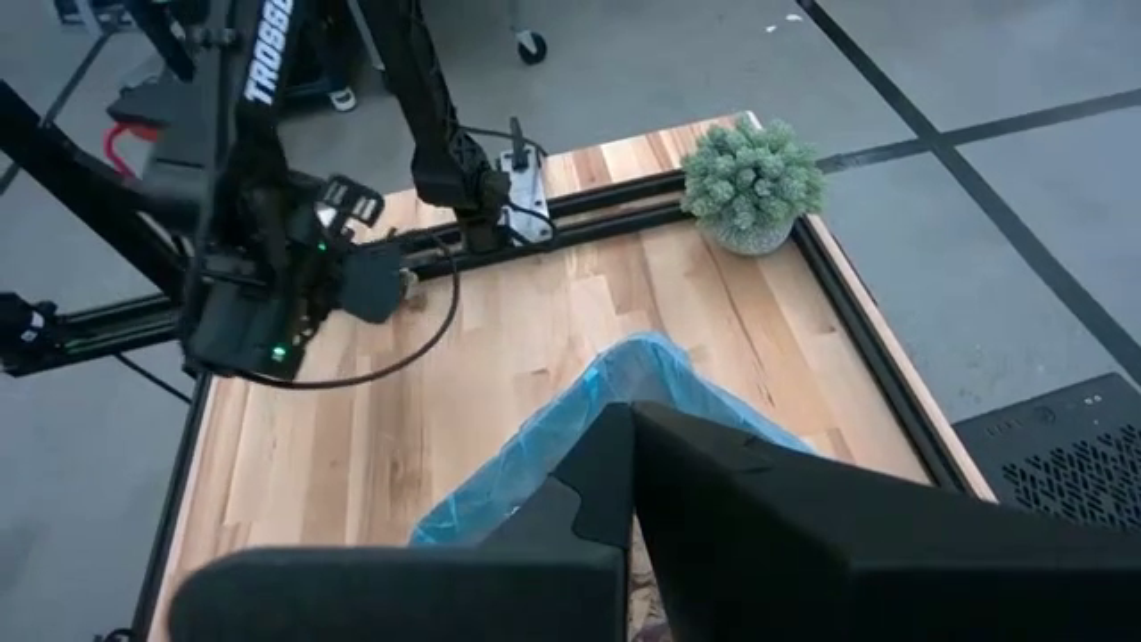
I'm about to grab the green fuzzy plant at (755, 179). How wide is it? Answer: roughly 13cm
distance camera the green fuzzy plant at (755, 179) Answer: roughly 59cm
